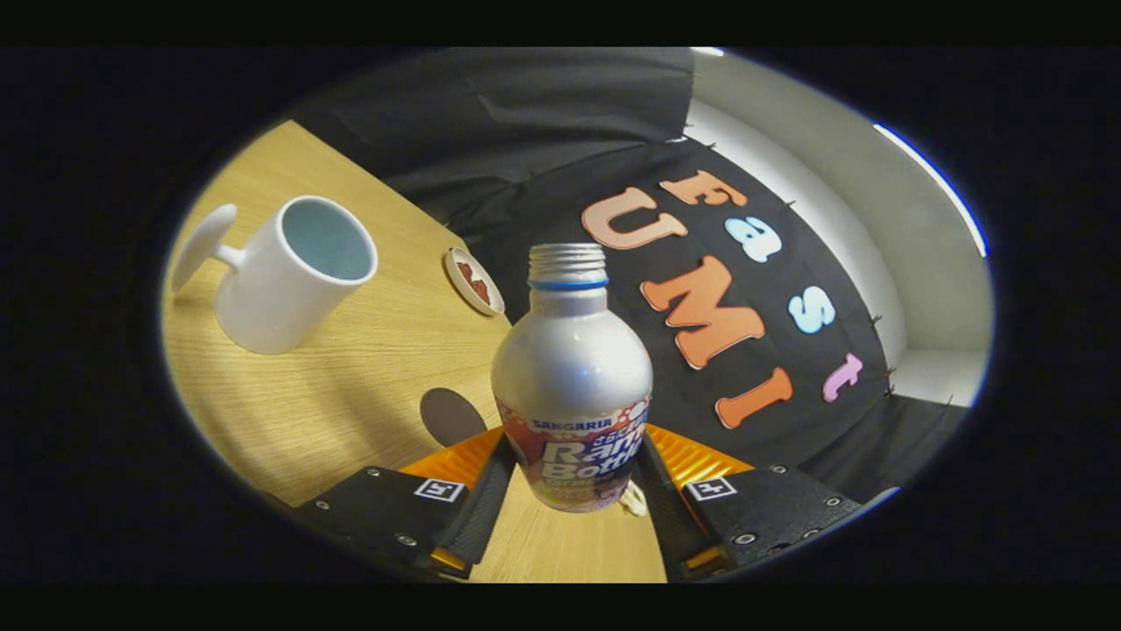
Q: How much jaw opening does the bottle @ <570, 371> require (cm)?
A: about 6 cm
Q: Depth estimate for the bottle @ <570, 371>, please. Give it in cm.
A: about 9 cm
